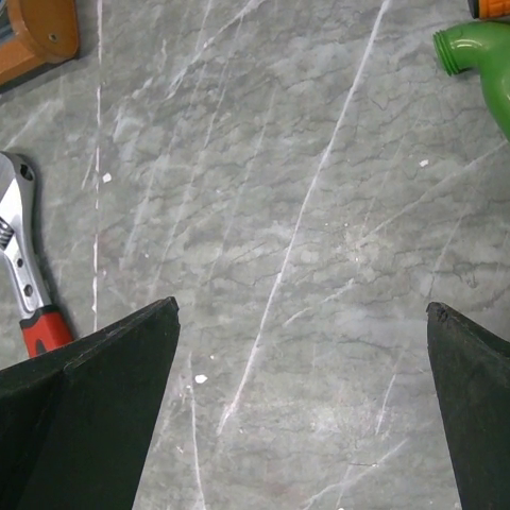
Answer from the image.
1. find the forward offset of the red-handled wrench at <5, 177> from the fingertips along the tool axis
(1) 0.09 metres
(2) 0.16 metres
2
2. Is the red handle at <47, 332> less than 0.1 metres from where the fingers end?
(1) No
(2) Yes
1
3. Sideways distance, fingertips to the red-handled wrench at <5, 177>?
(1) left 0.21 metres
(2) right 0.21 metres
1
